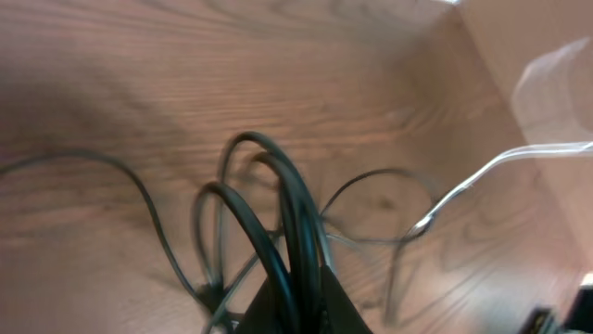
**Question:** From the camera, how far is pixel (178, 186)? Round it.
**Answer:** 30 cm

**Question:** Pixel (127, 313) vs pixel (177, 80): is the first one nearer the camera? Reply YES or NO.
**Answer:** YES

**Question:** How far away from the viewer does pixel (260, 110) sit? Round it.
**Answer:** 38 cm

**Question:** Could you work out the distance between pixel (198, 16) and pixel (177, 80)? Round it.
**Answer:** 11 cm

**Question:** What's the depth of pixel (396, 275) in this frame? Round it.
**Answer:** 41 cm

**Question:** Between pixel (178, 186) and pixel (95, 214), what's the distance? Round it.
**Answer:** 7 cm

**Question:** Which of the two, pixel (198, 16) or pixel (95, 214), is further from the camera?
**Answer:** pixel (198, 16)

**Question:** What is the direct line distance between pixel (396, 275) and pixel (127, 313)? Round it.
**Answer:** 32 cm

